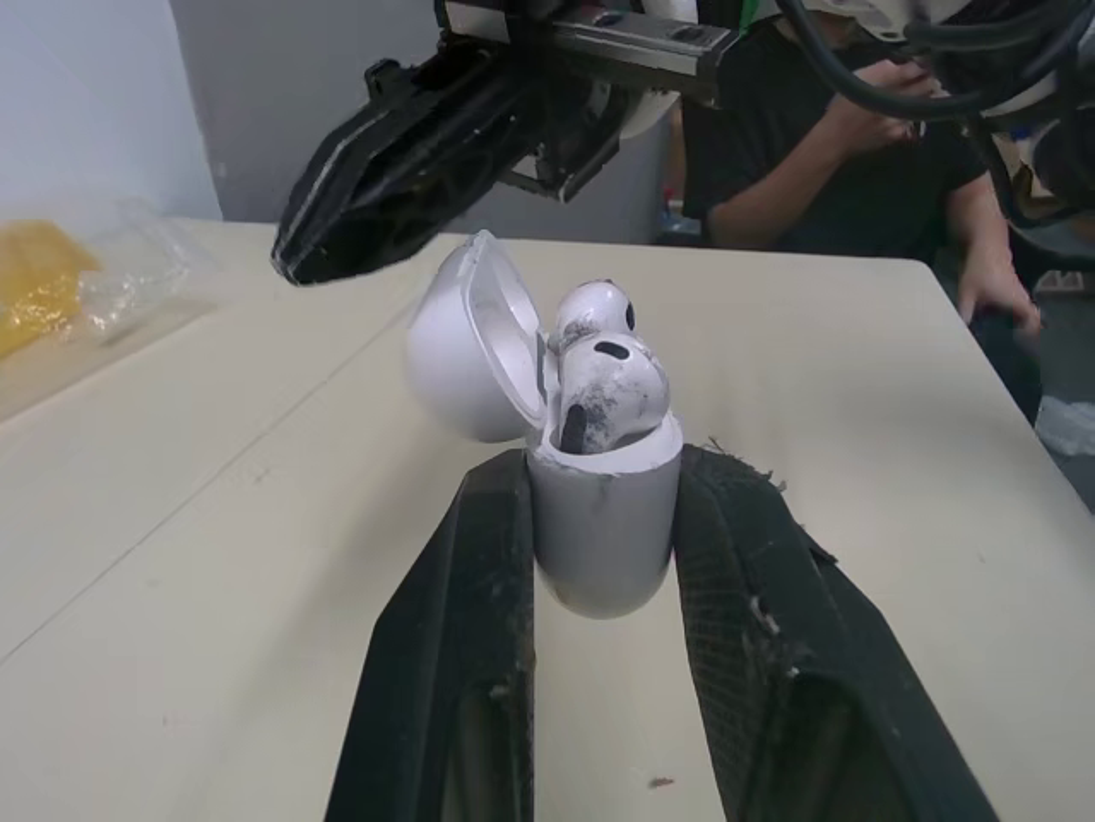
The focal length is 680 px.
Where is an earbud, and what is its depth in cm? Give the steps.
Position in the image: (613, 384)
Edges: (562, 393), (668, 393)
Apparent size = 668 - 562 = 106 px
Physical size ≈ 1.4 cm
Depth = focal length × physical size / apparent size = 680 × 1.4 / 106 = 9.0 cm
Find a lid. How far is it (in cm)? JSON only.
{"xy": [473, 334], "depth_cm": 8.2}
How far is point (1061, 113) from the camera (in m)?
0.20
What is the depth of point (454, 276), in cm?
9.2
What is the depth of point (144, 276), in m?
0.47
